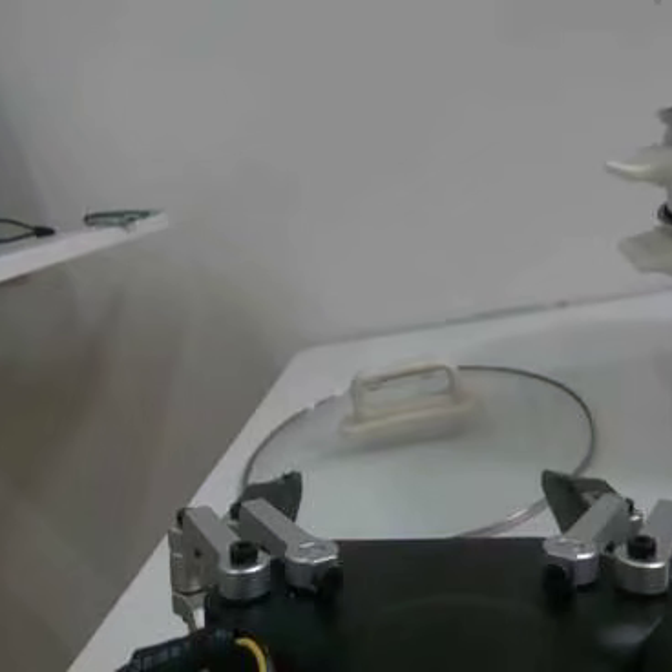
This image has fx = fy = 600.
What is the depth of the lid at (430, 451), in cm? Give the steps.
Physical size ~ 28.6 cm
Opposite edges: (258, 451), (592, 451)
Size in the image = 592 - 258 = 334 px
Depth = focal length * physical size / size in the image = 600 * 28.6 / 334 = 51.4 cm
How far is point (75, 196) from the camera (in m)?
0.80
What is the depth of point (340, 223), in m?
0.77
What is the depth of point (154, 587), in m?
0.39
